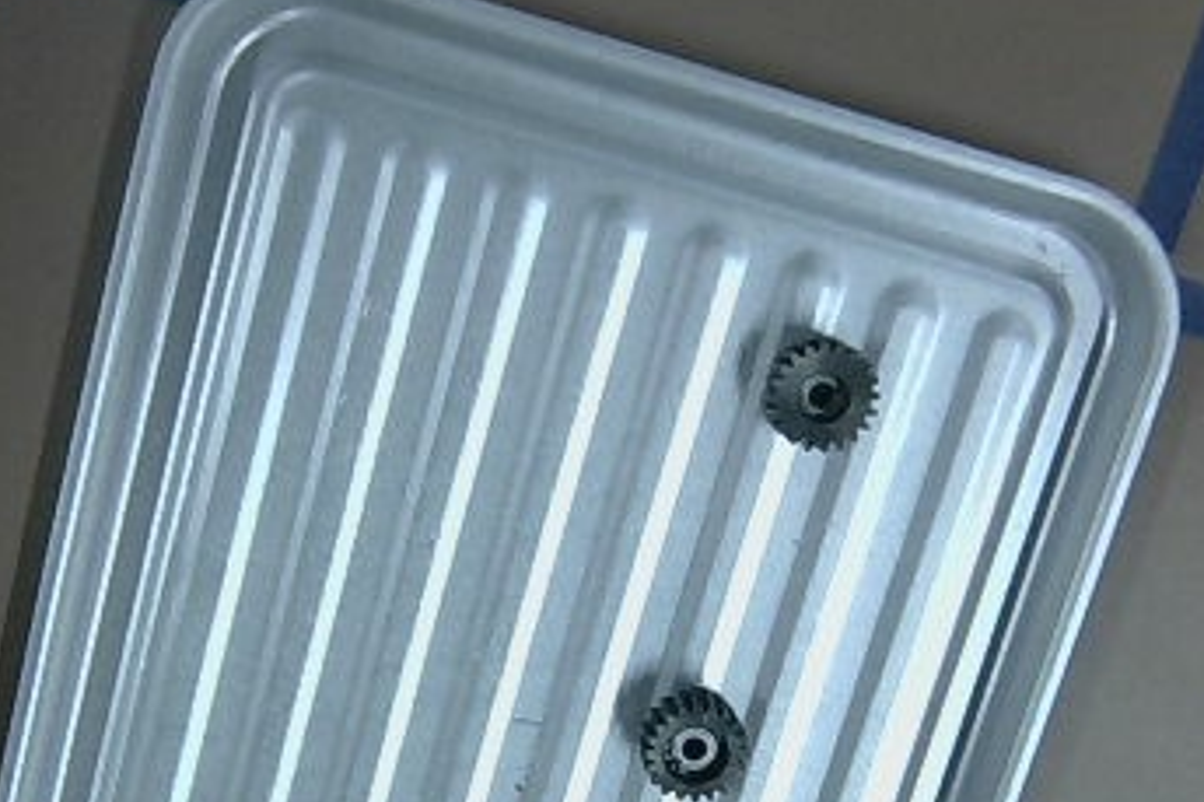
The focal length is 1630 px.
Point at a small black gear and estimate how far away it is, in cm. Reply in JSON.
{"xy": [824, 386], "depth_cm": 31.7}
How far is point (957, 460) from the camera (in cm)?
32.8
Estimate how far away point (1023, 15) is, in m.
0.31
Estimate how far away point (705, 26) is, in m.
0.31
